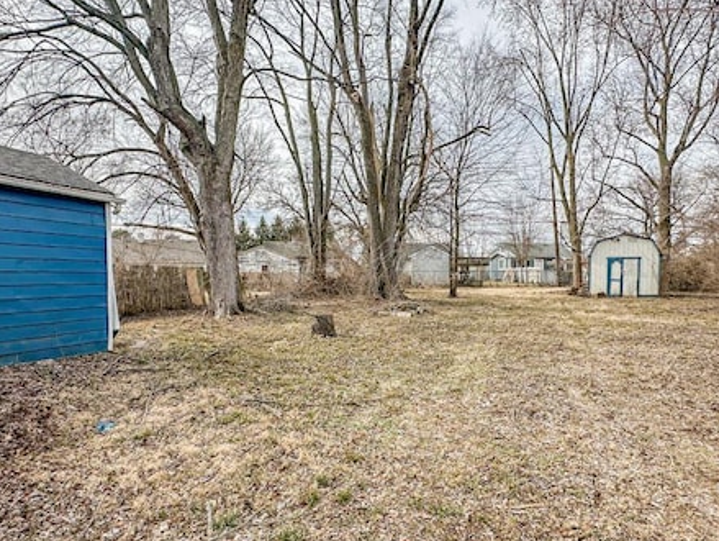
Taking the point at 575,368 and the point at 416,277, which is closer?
the point at 575,368

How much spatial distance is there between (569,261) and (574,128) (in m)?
15.8

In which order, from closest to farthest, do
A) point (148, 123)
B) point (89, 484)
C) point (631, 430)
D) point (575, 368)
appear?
point (89, 484) < point (631, 430) < point (575, 368) < point (148, 123)

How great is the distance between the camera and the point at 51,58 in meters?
8.11

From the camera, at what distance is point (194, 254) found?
2770cm

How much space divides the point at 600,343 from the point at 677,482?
4.44m

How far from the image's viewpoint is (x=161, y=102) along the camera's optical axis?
762 centimetres

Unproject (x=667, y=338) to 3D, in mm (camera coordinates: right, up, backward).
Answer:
(4846, -1083, -6597)

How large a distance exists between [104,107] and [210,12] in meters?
3.69

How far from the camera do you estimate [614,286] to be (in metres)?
16.3

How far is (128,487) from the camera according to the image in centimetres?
245

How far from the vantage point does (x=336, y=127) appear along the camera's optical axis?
1651 centimetres

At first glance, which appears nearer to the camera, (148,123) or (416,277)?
(148,123)

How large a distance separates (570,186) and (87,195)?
17.3 meters

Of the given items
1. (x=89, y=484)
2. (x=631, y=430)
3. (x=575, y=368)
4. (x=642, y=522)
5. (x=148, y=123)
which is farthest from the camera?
(x=148, y=123)

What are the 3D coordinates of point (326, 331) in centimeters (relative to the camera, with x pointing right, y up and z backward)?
(-54, -104, -706)

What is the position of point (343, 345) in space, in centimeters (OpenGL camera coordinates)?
(-24, -115, -644)

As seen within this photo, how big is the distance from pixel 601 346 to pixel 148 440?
5912 millimetres

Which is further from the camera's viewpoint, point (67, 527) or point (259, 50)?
point (259, 50)

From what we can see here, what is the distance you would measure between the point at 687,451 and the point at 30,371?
5917mm

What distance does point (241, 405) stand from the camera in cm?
371

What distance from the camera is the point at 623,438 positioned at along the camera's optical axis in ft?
9.64

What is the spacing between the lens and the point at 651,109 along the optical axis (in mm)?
15793
